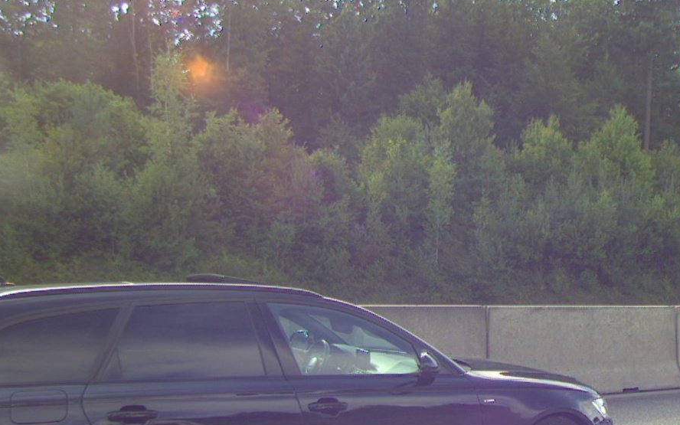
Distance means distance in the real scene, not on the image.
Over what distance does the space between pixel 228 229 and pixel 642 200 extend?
2403 centimetres

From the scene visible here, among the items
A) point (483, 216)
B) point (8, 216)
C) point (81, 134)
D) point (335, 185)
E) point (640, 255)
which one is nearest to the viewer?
point (8, 216)

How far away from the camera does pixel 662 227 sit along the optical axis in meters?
41.2

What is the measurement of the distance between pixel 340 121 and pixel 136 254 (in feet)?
97.0

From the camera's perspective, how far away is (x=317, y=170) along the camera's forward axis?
34903 mm

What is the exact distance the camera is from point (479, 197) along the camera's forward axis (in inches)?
1526

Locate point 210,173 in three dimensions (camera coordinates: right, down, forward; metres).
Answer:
(-5.33, -1.52, 32.48)

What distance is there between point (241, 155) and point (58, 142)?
275 inches

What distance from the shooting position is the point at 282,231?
31326mm

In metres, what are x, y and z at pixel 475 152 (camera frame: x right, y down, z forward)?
(7.64, -3.24, 41.95)

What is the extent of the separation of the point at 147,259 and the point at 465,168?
63.4 ft

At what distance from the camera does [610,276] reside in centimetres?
3945

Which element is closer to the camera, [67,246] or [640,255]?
[67,246]

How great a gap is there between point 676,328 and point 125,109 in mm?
31375

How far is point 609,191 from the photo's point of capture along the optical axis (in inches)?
1570

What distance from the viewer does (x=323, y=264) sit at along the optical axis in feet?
108

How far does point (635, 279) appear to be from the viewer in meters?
40.3

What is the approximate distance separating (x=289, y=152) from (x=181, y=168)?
5.66 metres

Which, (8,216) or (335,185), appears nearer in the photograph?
(8,216)

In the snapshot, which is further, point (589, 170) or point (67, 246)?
point (589, 170)

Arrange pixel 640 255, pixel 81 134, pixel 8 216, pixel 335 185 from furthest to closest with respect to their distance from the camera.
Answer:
pixel 640 255, pixel 335 185, pixel 81 134, pixel 8 216

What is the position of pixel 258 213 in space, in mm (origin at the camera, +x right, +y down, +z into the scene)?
(-3408, 72, 32685)

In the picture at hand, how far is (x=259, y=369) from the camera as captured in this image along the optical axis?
375 cm
